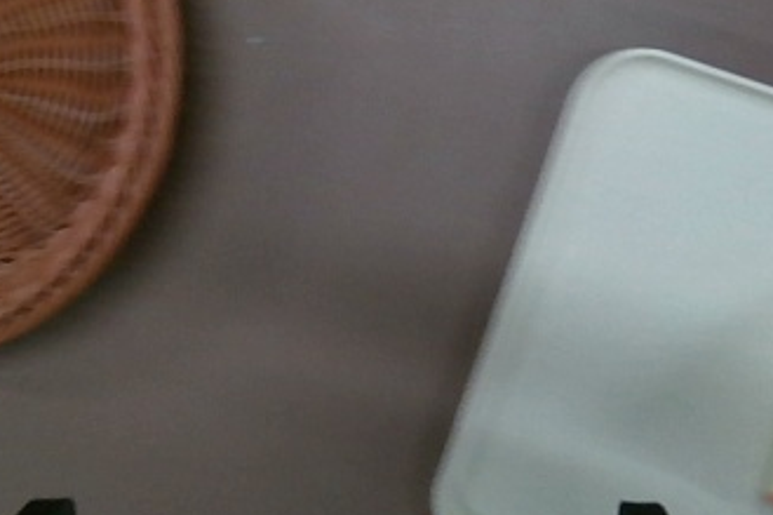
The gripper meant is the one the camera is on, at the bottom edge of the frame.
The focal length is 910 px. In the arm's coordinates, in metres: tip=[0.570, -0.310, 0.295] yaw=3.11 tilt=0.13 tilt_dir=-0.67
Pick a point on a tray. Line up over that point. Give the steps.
Tray: at (706, 208)
Going straight down, the gripper lands at: (458, 277)
Offset right in the picture ≈ 0.118 m
Offset up in the picture ≈ 0.034 m
Picture right, in the arm's axes = (cos(yaw), sin(yaw)) = (cos(3.11), sin(3.11)) = (-1.000, 0.032)
Picture up, in the arm's axes = (-sin(yaw), cos(yaw)) = (-0.032, -1.000)
Move = offset right × picture right + offset up × picture up = 0.118 × (-1.000, 0.032) + 0.034 × (-0.032, -1.000) = (-0.119, -0.030) m
New position = tip + move = (0.570, -0.310) + (-0.119, -0.030) = (0.451, -0.340) m
Length of the move = √((-0.119)² + (-0.030)²) = 0.123 m
Lined up before the move (within 0.02 m)? 0.123 ≥ 0.02, so no
